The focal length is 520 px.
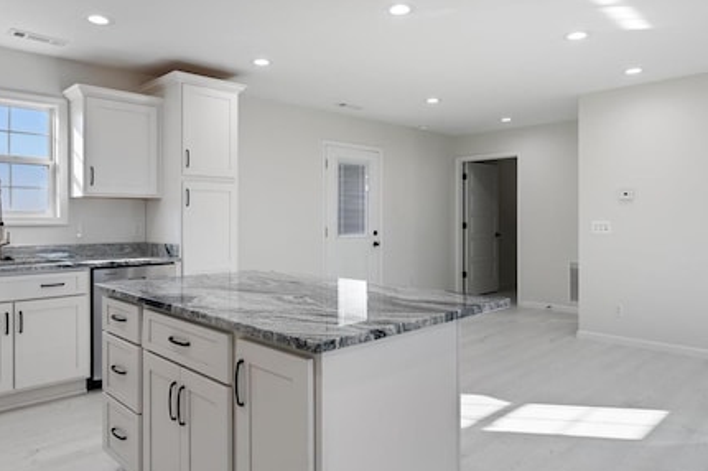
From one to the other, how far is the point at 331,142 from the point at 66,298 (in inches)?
138

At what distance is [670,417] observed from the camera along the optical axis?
3234mm

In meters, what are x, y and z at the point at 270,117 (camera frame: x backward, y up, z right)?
(-5.54, 1.27, -0.90)

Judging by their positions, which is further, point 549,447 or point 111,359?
point 549,447

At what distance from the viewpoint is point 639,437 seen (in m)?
2.95

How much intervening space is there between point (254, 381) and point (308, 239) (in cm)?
441

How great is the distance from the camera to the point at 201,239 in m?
4.24

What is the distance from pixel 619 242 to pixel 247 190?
12.2 feet

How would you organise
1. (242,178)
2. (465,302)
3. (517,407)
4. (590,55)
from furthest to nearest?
1. (242,178)
2. (590,55)
3. (517,407)
4. (465,302)

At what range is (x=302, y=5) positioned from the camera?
10.1ft

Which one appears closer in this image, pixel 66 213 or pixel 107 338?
pixel 107 338

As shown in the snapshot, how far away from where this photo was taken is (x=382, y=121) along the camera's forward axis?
6.71 m

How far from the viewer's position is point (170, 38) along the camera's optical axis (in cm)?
360

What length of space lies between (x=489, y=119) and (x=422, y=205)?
151 cm

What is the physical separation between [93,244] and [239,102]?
2028 millimetres

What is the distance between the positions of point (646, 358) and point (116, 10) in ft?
16.0

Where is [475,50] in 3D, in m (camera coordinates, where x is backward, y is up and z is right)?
(-3.88, 1.38, 0.90)

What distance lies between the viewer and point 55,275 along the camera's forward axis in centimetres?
346

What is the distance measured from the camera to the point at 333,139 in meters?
6.18

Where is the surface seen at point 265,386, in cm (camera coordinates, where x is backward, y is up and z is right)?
(-153, -44, -26)

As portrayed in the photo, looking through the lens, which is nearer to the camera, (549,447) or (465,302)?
(465,302)

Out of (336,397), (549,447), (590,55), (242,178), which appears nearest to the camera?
(336,397)

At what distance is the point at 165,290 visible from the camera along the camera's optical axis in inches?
87.0
